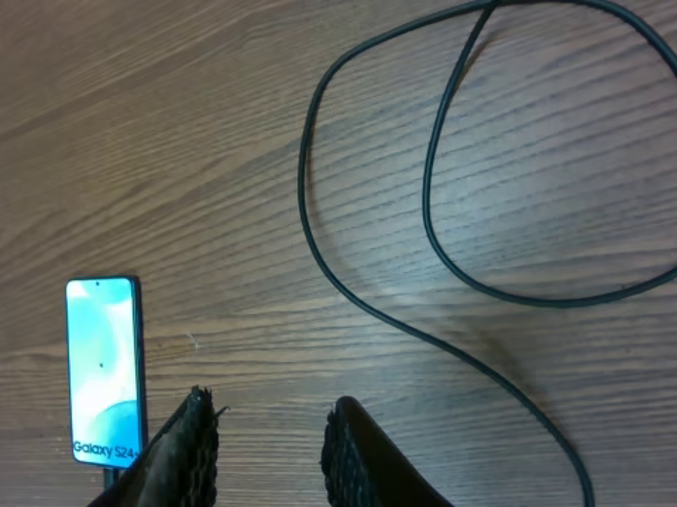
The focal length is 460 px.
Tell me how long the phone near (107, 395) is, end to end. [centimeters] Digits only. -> 15.5
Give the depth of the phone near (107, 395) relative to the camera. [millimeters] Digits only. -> 376
